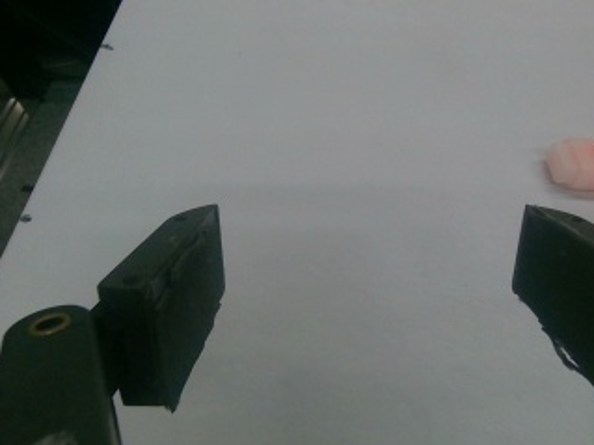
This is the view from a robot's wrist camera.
[request] How far away does pixel [432, 289] sit from the point where this was shot?
[reply] 14.9 centimeters
[request] What is the Euclidean distance between pixel [416, 410] and pixel [114, 43]?
[reply] 25.3 centimeters
[request] Looking at this photo, would you say pixel [114, 43] is nearer to the camera than pixel [291, 168]? True or false?
[reply] false
[request] What distance is pixel [90, 228] from the camera at?
[reply] 16.7 centimeters
[request] Find the distance between pixel [421, 202] and the camera.
[reply] 17.5 centimeters
[request] Say which is nearer to the lens: pixel [459, 168] or pixel [416, 410].
[reply] pixel [416, 410]
